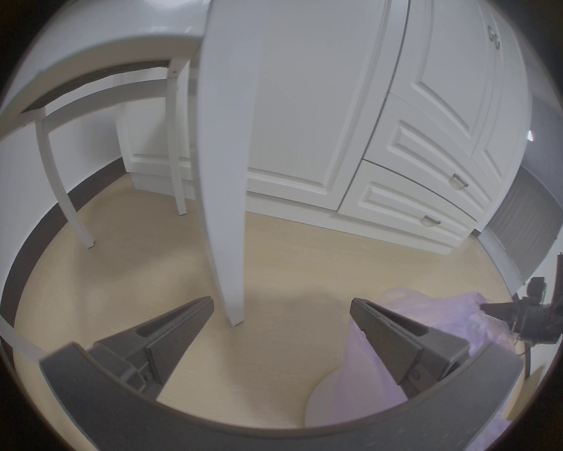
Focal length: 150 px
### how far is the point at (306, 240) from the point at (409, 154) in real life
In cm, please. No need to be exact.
Roughly 40 centimetres.

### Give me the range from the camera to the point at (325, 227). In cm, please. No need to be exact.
Close to 53 centimetres.

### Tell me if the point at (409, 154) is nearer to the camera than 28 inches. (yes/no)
Yes

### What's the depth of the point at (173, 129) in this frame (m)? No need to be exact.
Looks like 0.27 metres.

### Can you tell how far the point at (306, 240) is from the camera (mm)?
Roughly 470 millimetres from the viewpoint.

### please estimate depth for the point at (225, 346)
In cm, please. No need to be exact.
Roughly 22 centimetres.

